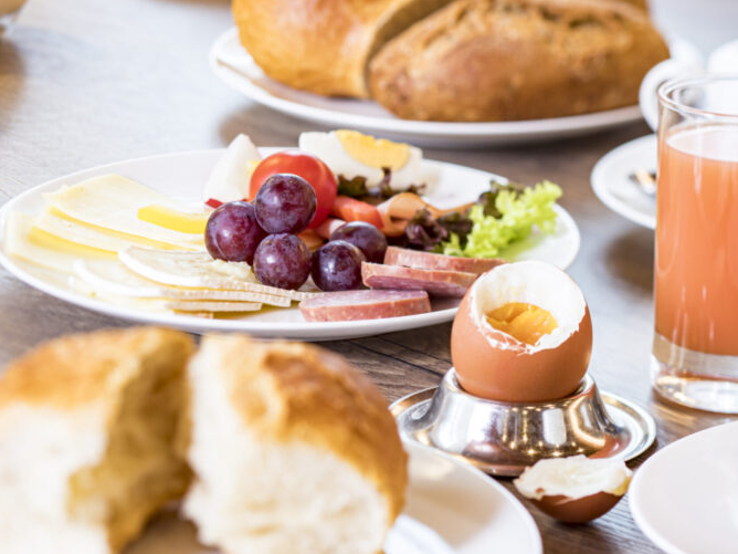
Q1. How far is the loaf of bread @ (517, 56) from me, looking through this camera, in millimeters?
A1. About 961 millimeters.

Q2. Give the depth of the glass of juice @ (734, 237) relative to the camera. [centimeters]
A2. About 74.1 centimeters.

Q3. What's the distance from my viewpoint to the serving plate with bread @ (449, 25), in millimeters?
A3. About 966 millimeters.

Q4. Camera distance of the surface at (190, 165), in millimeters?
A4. About 857 millimeters.

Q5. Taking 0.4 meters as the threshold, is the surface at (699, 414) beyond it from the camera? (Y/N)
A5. Y.

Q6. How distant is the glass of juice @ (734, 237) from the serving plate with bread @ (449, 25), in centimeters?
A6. About 25.9 centimeters.

